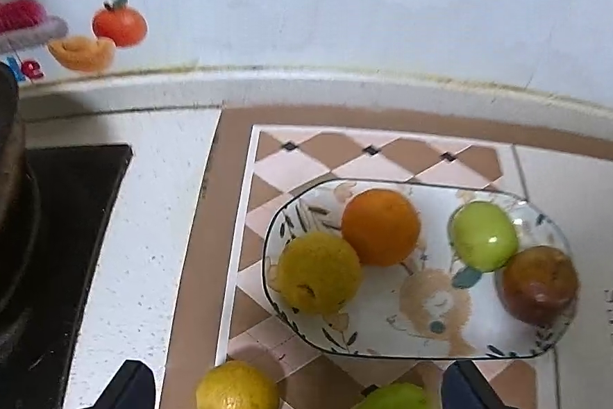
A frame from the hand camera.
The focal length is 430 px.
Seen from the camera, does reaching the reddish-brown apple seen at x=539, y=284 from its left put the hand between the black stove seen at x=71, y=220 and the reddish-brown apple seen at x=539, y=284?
yes

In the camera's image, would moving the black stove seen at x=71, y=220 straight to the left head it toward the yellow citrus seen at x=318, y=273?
no

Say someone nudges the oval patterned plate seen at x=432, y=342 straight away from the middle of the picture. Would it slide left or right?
right

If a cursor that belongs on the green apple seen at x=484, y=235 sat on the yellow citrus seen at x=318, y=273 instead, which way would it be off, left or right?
left

